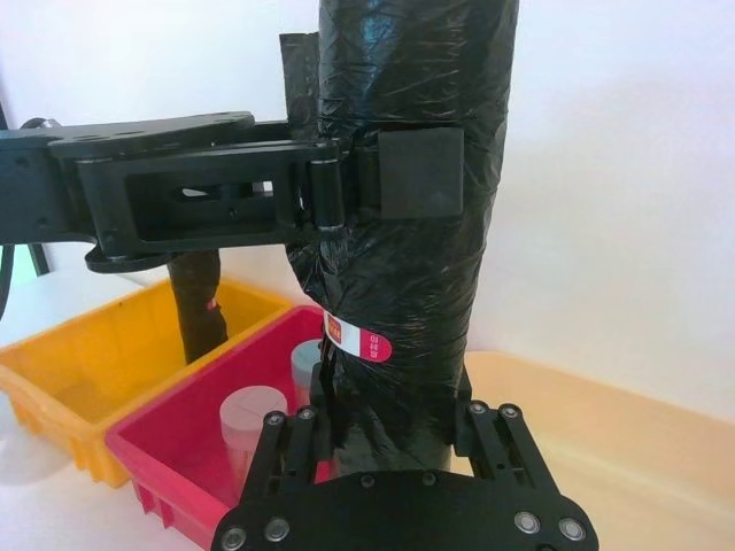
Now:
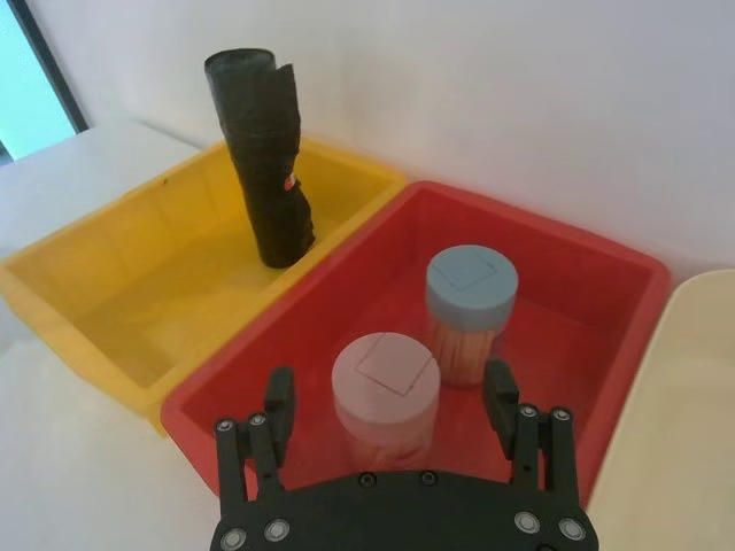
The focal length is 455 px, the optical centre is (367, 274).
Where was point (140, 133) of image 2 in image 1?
[99, 275]
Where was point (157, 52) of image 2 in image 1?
hidden
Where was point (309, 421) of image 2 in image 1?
[208, 465]
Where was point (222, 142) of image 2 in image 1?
[166, 279]
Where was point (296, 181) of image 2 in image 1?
[217, 305]
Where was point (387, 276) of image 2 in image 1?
[277, 370]
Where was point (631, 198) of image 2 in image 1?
hidden
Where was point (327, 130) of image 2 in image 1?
[244, 272]
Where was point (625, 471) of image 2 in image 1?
hidden
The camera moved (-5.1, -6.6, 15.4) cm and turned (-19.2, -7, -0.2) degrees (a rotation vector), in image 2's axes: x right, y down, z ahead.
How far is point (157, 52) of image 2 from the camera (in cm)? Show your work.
Same point in image 1: hidden, so can't triangulate
Depth: about 49.3 cm
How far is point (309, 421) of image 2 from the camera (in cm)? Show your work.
Same point in image 1: (208, 465)
Lens distortion: small
With the camera's turn undone = (208, 465) rotated by (19.2, 7, 0.2) degrees = (277, 299)
Parallax in y = 299 - 421 = -122 px
Pixels from centre = 299 - 274 = 25 px
Depth = (focal length * move down - pixels from centre * move ahead) / parallax = (455 * (-6.6) - 25 * 15.4) / (-122) = (-3003 - 385) / (-122) = -3388 / (-122) = 27.8 cm
